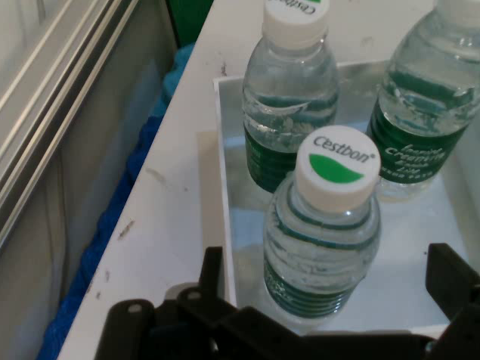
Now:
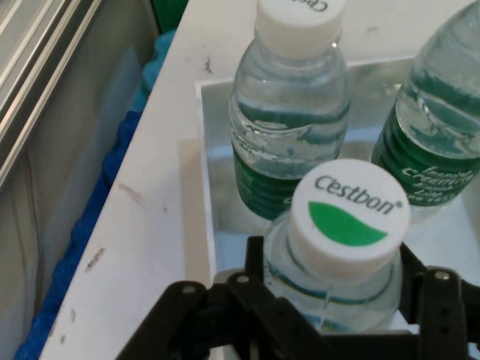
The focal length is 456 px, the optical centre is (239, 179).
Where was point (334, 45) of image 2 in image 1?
[322, 40]
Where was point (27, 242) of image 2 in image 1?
[56, 234]
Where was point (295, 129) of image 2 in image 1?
[295, 107]
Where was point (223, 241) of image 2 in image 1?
[236, 216]
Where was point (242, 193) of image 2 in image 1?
[252, 171]
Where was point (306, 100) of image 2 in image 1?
[302, 85]
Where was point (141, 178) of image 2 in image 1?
[166, 164]
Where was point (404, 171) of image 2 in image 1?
[386, 150]
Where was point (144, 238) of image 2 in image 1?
[167, 213]
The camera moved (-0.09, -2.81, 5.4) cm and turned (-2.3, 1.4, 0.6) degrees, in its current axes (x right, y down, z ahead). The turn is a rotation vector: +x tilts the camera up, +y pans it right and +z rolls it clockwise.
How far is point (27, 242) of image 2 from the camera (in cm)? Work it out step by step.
Match in image 1: (56, 234)
Lens distortion: small
Corrected for the turn = (56, 234) rotated by (2.3, -1.4, -0.6) degrees = (44, 218)
Shift in y = 218 - 242 = -24 px
Pixels from centre = 218 - 179 = 39 px
Depth = (focal length · move down - pixels from centre · move ahead) / shift = (456 · (-2.81) - 39 · 5.4) / (-24) = (-1281.36 - 210.6) / (-24) = -1491.96 / (-24) = 62.2 cm
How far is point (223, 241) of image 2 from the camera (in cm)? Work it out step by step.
Match in image 1: (236, 216)
Lens distortion: small
Corrected for the turn = (236, 216) rotated by (2.3, -1.4, -0.6) degrees = (225, 198)
Shift in y = 198 - 241 = -43 px
Pixels from centre = 198 - 179 = 19 px
Depth = (focal length · move down - pixels from centre · move ahead) / shift = (456 · (-2.81) - 19 · 5.4) / (-43) = (-1281.36 - 102.6) / (-43) = -1383.96 / (-43) = 32.2 cm
